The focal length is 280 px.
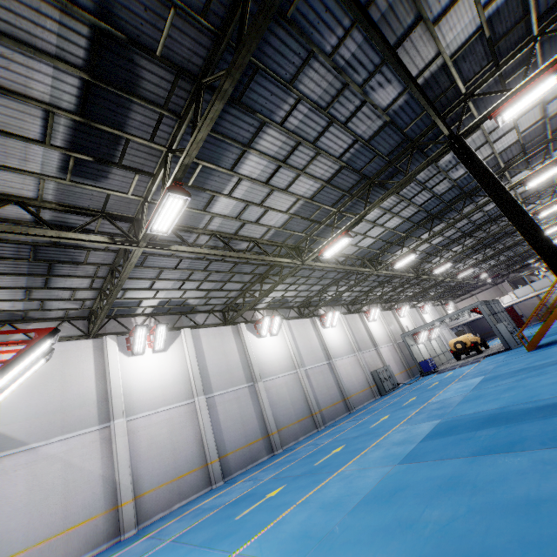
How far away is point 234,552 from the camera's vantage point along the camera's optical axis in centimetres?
606

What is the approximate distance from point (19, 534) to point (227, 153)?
1390 centimetres

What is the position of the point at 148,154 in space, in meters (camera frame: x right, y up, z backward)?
(-3.39, 3.23, -7.25)

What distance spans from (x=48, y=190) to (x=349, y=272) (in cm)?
1754

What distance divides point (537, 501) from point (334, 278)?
1706 centimetres

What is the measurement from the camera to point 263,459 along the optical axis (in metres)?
15.4

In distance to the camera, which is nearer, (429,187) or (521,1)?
(521,1)

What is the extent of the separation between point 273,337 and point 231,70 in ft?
57.1

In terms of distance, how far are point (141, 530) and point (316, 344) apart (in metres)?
15.6

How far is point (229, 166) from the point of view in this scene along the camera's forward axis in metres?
8.47

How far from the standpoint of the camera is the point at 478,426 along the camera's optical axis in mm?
8188

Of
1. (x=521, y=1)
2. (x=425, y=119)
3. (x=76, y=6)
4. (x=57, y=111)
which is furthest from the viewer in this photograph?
(x=425, y=119)

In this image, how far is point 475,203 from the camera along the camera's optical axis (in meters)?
17.0

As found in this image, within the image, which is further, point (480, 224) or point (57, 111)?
point (480, 224)

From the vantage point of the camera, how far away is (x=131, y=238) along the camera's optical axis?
8.52 meters

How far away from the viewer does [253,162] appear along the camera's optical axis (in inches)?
340

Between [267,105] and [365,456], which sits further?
[365,456]

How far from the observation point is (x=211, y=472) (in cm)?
1332

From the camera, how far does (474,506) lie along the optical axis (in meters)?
4.55

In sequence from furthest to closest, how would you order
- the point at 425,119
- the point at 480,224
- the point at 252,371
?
the point at 480,224, the point at 252,371, the point at 425,119

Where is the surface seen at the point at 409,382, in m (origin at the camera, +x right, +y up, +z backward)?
(13.04, -10.35, -27.72)

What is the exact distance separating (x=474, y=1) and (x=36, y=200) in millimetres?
11832

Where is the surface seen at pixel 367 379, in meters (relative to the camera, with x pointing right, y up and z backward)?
(7.98, -8.99, -24.91)
